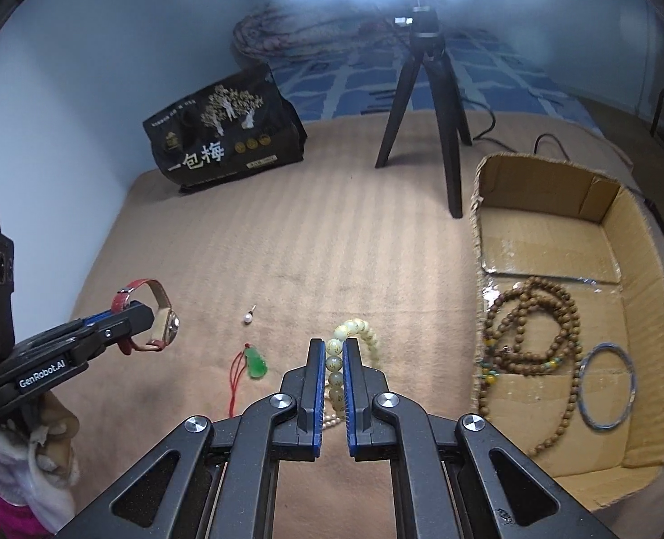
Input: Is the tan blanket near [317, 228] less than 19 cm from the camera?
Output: No.
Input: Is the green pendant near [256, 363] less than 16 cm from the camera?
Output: No.
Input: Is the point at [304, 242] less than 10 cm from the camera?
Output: No.
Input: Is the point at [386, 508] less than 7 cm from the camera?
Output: No.
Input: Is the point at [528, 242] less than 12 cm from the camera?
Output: No.
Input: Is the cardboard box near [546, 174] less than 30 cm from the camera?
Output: Yes.
